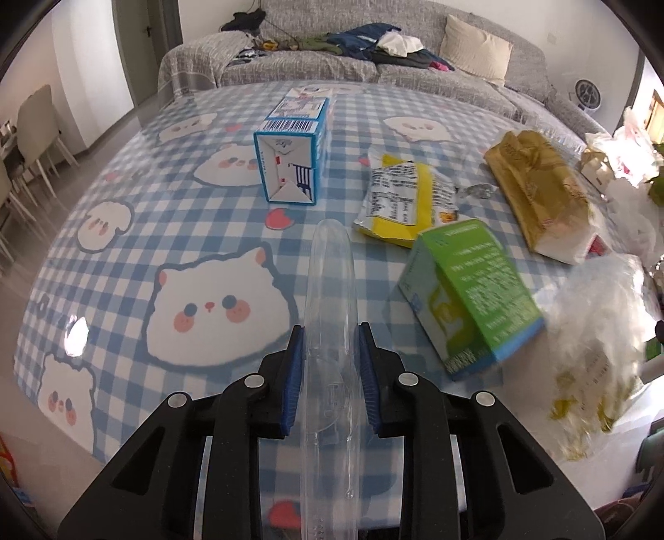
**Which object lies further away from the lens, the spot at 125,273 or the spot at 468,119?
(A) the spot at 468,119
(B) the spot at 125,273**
A

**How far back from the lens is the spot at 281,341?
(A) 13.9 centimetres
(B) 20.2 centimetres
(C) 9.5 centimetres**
A

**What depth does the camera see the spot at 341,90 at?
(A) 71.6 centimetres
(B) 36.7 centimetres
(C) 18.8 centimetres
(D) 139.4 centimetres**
B

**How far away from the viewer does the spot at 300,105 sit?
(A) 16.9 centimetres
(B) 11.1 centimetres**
A

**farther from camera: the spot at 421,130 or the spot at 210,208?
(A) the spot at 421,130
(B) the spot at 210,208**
A

